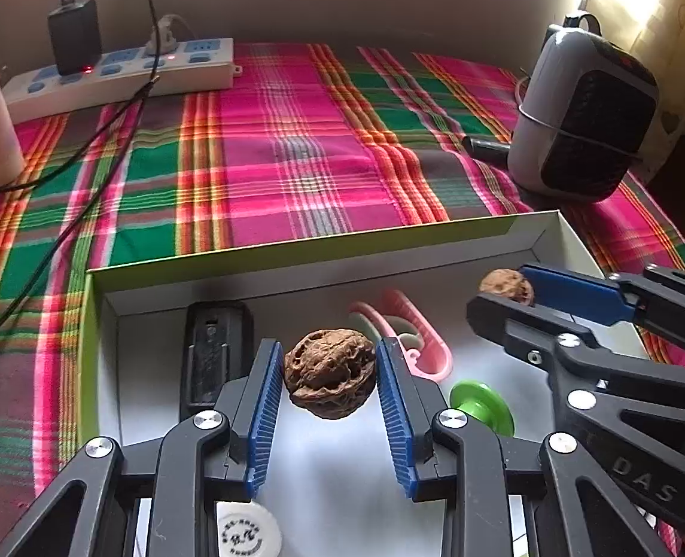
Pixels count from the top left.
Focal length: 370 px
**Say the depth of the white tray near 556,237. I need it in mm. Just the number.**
190

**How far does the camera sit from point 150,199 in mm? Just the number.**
188

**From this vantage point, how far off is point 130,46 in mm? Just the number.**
332

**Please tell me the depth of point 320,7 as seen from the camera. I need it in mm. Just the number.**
376

